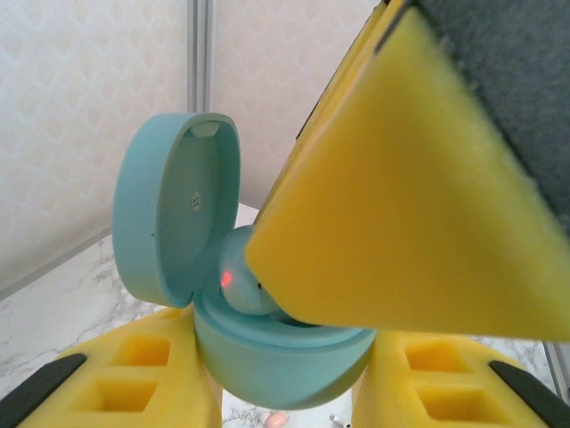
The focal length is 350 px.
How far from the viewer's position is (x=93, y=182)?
575 mm

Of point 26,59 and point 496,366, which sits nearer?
point 496,366

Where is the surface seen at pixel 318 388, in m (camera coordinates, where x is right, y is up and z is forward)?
(0.007, -0.032, 0.064)

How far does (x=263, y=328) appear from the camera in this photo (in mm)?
61

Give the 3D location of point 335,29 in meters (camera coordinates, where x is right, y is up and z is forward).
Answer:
(0.090, 0.313, 0.591)

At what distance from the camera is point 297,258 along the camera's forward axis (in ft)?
0.15

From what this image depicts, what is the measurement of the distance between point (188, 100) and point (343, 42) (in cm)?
33.4

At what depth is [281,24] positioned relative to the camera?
2.033 feet

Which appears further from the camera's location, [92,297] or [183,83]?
[183,83]

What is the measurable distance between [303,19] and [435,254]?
0.66 meters

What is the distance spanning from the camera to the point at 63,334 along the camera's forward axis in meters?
0.43

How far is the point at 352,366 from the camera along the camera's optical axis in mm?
65

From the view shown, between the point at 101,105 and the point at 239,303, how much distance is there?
1.877 feet

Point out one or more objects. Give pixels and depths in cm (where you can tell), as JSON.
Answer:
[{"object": "pale teal charging case", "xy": [281, 356], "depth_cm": 5.8}, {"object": "pinkish earbud", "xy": [276, 418]}]

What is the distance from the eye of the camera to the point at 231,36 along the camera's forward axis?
2.179 feet

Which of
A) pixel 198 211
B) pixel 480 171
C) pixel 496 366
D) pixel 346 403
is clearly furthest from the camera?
pixel 346 403

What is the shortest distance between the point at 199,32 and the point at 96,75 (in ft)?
0.78

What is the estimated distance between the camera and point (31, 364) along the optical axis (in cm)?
39.0
